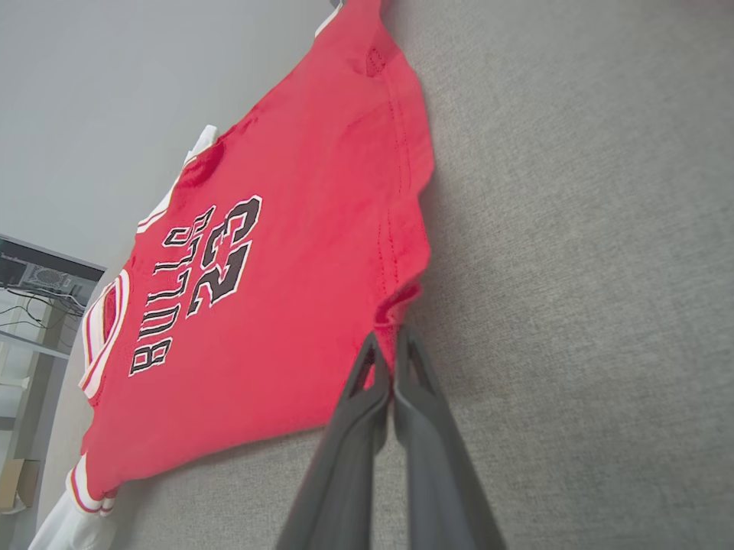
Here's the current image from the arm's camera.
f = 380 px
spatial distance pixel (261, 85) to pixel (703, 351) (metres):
0.702
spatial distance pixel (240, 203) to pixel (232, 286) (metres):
0.070
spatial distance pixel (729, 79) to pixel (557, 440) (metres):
0.131
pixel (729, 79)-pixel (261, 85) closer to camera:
pixel (729, 79)
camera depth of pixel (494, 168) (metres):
0.165
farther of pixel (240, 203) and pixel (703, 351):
pixel (240, 203)
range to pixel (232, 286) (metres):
0.247
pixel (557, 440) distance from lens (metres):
0.112
